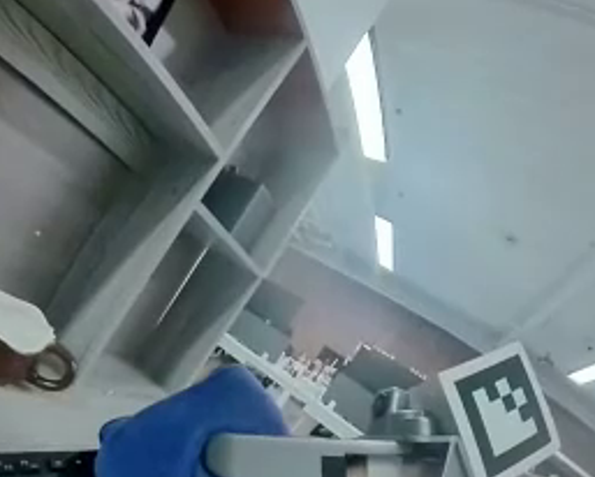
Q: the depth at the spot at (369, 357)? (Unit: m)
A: roughly 2.56 meters
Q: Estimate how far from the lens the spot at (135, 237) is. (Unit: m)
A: roughly 0.41 meters
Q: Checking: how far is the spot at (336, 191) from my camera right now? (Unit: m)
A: roughly 4.40 meters
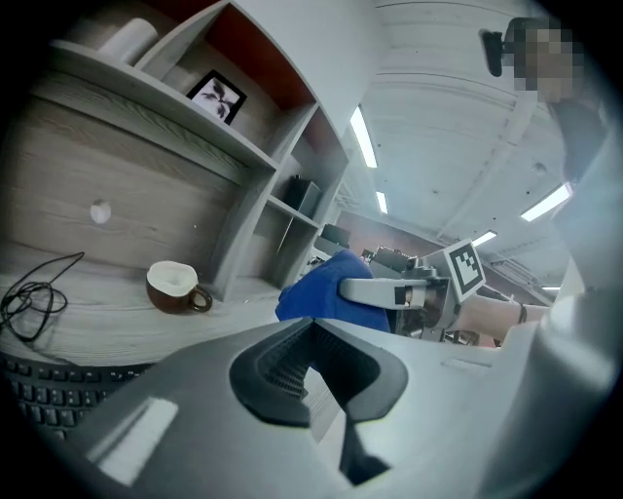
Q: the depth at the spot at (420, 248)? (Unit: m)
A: roughly 4.24 meters
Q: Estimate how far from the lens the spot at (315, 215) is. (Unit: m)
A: roughly 0.53 meters
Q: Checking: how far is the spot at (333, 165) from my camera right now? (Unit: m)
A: roughly 0.53 meters
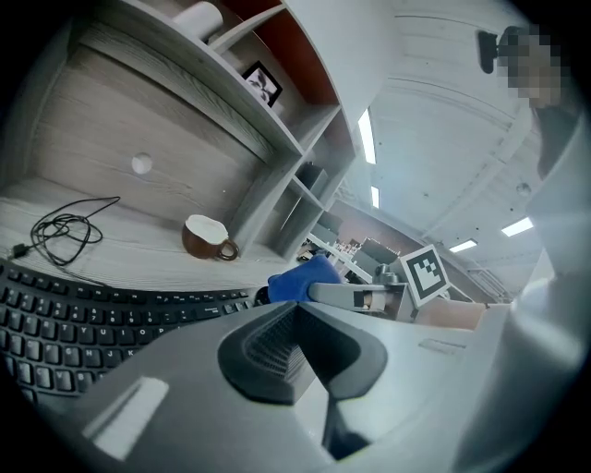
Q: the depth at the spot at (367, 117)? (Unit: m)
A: roughly 1.40 meters
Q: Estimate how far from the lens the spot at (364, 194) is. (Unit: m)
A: roughly 4.28 meters
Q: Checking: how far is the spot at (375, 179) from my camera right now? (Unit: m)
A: roughly 3.27 meters
